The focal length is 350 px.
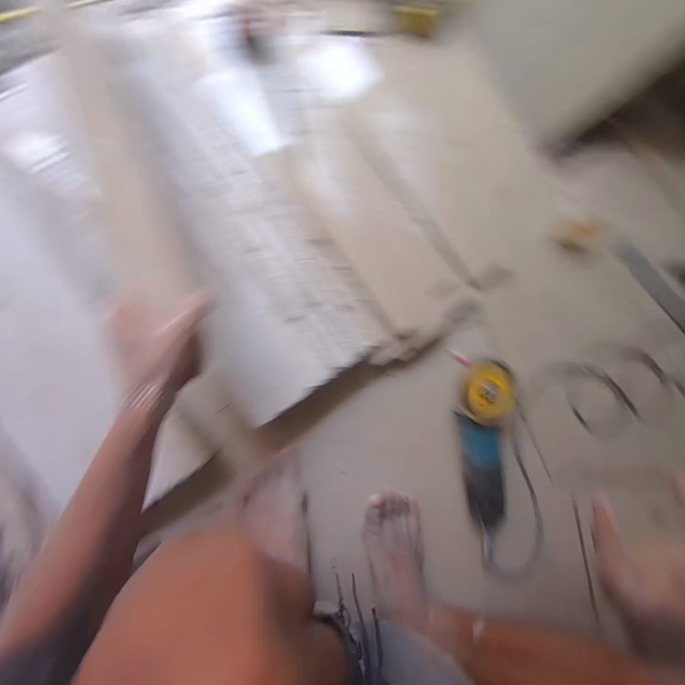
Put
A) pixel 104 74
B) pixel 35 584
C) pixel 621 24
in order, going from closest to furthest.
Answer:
1. pixel 35 584
2. pixel 104 74
3. pixel 621 24

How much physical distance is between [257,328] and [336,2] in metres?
0.54

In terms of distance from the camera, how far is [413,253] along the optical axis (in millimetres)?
549

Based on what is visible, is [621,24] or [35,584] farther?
[621,24]

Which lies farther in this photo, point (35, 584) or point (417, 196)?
point (417, 196)

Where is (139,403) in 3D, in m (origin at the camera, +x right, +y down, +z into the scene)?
(-0.188, 0.057, 0.321)

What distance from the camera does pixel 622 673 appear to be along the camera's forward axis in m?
0.25

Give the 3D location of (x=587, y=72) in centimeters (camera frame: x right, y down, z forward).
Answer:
(40.9, -45.0, 57.8)

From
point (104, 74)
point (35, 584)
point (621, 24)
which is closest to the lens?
point (35, 584)

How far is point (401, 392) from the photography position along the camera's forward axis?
1.970 feet

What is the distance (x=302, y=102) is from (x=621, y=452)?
80.4cm

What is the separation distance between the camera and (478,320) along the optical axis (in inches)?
23.24

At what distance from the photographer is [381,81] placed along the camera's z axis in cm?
63.0

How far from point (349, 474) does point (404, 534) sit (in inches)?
4.90

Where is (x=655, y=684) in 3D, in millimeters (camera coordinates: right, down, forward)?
(214, 234, 237)

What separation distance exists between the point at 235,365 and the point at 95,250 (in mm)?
265

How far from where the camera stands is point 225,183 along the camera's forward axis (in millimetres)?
493

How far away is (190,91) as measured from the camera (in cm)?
50.3

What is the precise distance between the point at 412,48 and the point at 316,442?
0.72 metres

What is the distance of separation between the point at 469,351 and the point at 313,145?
0.42 m

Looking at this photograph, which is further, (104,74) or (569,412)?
(569,412)

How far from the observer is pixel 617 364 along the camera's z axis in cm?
61.8

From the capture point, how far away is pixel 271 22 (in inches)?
21.34
